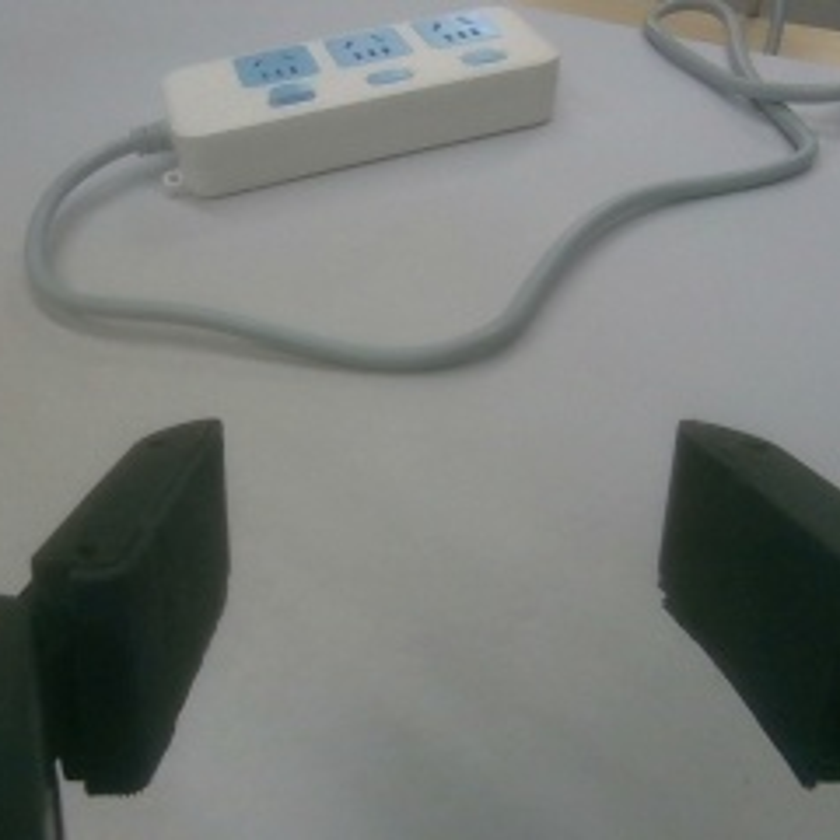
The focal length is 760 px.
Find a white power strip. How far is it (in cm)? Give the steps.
Pixel: (302, 110)
Edge pixels: (171, 137), (558, 56)
Size in pixels = √((558 - 171)² + (137 - 56)²) = 395 px
Physical size ≈ 16.4 cm
Distance = focal length × physical size / size in pixels = 760 × 16.4 / 395 = 31.6 cm
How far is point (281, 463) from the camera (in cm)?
21.9
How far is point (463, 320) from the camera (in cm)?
25.5
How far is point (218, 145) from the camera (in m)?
0.301
